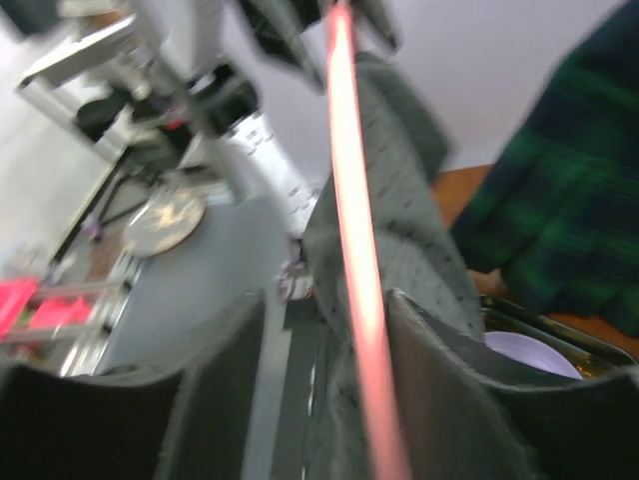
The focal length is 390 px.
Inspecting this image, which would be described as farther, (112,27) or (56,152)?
(56,152)

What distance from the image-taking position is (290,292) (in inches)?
29.45

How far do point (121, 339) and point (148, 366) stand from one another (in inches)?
32.33

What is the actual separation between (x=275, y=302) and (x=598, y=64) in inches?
23.21

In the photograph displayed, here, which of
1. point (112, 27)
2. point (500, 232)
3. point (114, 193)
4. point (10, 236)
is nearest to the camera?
point (500, 232)

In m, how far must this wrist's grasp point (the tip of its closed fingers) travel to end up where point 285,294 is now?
0.609

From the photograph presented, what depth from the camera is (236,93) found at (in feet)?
1.773

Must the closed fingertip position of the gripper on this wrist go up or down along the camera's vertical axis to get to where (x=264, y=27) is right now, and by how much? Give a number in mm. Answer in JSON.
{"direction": "up", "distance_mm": 155}

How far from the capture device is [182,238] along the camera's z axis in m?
0.898

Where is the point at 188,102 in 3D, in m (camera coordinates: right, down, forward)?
(-0.189, -0.195, 0.530)

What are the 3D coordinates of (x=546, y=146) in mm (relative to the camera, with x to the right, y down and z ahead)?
(236, -107, 419)

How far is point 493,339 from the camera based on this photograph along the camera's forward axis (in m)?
0.571

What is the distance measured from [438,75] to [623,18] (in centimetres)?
42.5

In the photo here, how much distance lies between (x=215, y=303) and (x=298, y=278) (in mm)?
175

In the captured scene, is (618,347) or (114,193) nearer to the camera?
(618,347)

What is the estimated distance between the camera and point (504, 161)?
1.479ft

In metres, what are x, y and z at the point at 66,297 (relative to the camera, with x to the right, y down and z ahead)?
(-0.599, 0.117, 0.891)

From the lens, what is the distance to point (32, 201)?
2.243m

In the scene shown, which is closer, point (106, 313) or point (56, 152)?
point (106, 313)

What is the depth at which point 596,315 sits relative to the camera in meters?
0.574

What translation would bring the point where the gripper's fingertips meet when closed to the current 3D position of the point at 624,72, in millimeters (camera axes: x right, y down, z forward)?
(272, -176, 204)

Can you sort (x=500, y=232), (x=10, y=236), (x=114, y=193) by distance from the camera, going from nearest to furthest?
(x=500, y=232)
(x=10, y=236)
(x=114, y=193)

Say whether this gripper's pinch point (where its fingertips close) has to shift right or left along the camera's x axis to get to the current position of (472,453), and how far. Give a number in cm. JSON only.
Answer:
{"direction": "right", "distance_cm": 2.5}

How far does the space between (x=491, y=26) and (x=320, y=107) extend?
1.125 ft

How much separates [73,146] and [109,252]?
86.4 centimetres

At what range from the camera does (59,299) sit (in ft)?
2.940

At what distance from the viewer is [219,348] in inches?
3.43
